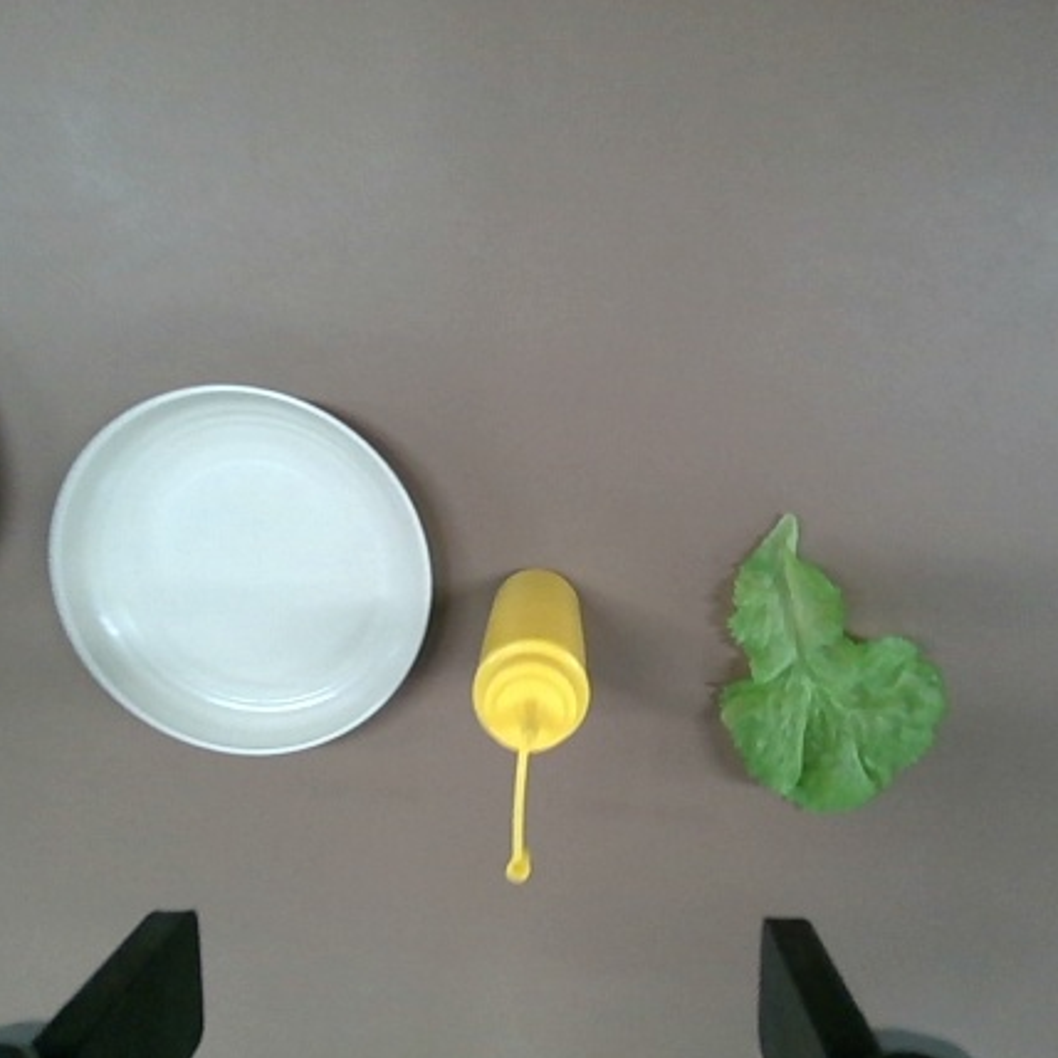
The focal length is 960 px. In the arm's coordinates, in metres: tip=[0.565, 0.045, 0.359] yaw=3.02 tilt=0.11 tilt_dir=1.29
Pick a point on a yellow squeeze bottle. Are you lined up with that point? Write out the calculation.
Yellow squeeze bottle: at (532, 685)
Spot straight below the gripper: (537, 551)
Gap right in the image ~ 0.001 m
Gap up in the image ~ -0.026 m
Image right, in the arm's axes = (cos(yaw), sin(yaw)) = (cos(3.02), sin(3.02)) = (-0.993, 0.121)
Image up, in the arm's axes = (-sin(yaw), cos(yaw)) = (-0.121, -0.993)
Move = gap right * image right + gap up * image up = 0.001 * (-0.993, 0.121) + (-0.026) * (-0.121, -0.993) = (0.002, 0.026) m
New position = tip + move = (0.565, 0.045) + (0.002, 0.026) = (0.567, 0.071) m
Distance to move = sqrt(0.002**2 + 0.026**2) = 0.026 m
Lined up (within 0.02 m)? 0.026 >= 0.02, so no
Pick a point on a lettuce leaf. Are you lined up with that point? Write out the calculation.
Lettuce leaf: at (834, 710)
Spot straight below the gripper: (537, 551)
Gap right in the image ~ 0.163 m
Gap up in the image ~ -0.087 m
Image right, in the arm's axes = (cos(yaw), sin(yaw)) = (cos(3.02), sin(3.02)) = (-0.993, 0.121)
Image up, in the arm's axes = (-sin(yaw), cos(yaw)) = (-0.121, -0.993)
Move = gap right * image right + gap up * image up = 0.163 * (-0.993, 0.121) + (-0.087) * (-0.121, -0.993) = (-0.151, 0.106) m
New position = tip + move = (0.565, 0.045) + (-0.151, 0.106) = (0.414, 0.151) m
Distance to move = sqrt((-0.151)**2 + 0.106**2) = 0.184 m
Lined up (within 0.02 m)? 0.184 >= 0.02, so no
